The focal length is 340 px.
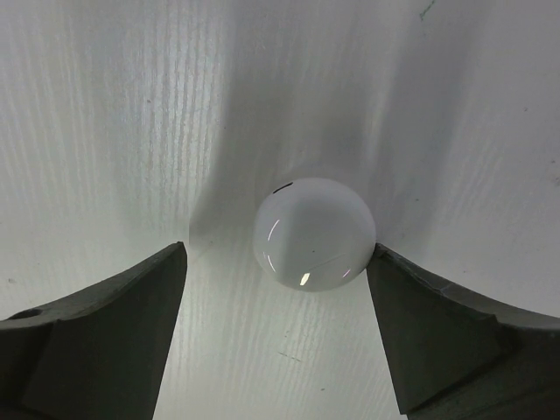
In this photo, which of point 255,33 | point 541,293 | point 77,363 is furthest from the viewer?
point 541,293

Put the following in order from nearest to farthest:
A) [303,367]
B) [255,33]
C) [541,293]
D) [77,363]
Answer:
[77,363] < [255,33] < [541,293] < [303,367]

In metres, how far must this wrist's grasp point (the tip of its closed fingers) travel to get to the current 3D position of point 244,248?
0.017

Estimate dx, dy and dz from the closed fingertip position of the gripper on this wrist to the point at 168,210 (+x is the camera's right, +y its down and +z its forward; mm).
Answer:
(-48, -17, 2)

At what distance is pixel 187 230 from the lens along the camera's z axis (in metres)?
0.156

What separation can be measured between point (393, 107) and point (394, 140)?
0.013 metres

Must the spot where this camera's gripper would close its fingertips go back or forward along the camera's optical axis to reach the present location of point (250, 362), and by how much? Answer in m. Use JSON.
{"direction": "forward", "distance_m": 0.046}

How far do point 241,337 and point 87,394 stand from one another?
0.388ft

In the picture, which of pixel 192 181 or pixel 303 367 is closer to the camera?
pixel 192 181

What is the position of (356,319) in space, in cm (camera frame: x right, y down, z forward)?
(3.9, 5.6, 17.4)

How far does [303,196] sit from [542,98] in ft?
0.298

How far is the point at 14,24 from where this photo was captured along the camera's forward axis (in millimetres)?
120

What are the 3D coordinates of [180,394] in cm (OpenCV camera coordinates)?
(-6.3, 11.6, 21.5)

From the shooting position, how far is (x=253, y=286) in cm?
16.9

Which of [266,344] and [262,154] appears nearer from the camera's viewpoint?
[262,154]

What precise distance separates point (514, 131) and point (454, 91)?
2.9 centimetres

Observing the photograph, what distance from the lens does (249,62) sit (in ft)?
0.395

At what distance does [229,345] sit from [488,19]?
185 mm

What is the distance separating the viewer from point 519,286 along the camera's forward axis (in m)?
0.157

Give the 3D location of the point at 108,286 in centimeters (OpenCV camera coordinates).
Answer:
(-4.8, 2.1, 9.5)

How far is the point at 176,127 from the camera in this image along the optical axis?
0.133 metres

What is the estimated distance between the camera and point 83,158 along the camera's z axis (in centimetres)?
14.3

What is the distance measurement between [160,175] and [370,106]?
8.9 cm

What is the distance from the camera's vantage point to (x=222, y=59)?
0.395 feet

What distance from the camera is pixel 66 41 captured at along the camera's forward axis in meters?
0.122

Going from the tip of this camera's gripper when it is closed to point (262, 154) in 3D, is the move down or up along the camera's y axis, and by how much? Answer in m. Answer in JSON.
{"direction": "up", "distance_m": 0.039}

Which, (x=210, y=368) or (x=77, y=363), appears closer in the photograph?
(x=77, y=363)
